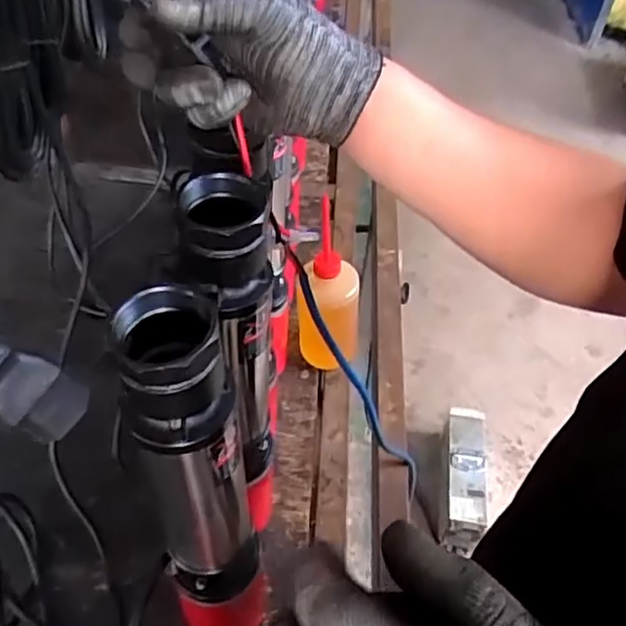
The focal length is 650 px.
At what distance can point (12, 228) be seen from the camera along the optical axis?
2.994 ft

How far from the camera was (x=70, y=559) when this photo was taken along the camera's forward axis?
2.190 feet

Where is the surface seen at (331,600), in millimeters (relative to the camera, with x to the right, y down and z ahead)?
(6, 93, 210)

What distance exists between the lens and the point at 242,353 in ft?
1.479

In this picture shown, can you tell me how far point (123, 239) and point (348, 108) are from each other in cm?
61.9

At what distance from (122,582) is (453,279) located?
152.6 cm

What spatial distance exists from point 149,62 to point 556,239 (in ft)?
0.995

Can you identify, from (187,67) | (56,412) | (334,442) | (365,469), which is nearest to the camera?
(56,412)

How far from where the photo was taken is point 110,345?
30.5cm

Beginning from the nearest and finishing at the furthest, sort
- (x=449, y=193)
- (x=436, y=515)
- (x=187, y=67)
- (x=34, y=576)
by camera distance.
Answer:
(x=187, y=67)
(x=449, y=193)
(x=34, y=576)
(x=436, y=515)

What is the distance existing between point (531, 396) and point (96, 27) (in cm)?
149.8

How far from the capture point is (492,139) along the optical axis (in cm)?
44.1

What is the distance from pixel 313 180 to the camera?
3.623 ft

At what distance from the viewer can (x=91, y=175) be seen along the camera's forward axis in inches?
41.50

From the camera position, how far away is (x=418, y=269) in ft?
6.549

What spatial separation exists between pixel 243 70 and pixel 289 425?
49.7cm

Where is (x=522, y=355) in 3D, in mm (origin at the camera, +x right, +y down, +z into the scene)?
(618, 125, 1894)

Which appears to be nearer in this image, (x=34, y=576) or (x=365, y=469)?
(x=34, y=576)

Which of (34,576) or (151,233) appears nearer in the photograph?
(34,576)

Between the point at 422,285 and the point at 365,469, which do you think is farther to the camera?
the point at 422,285

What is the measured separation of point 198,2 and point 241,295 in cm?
17.3

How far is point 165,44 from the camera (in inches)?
15.27

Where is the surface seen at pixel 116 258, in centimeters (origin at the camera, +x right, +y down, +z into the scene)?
(-28.9, -8.0, 95.4)
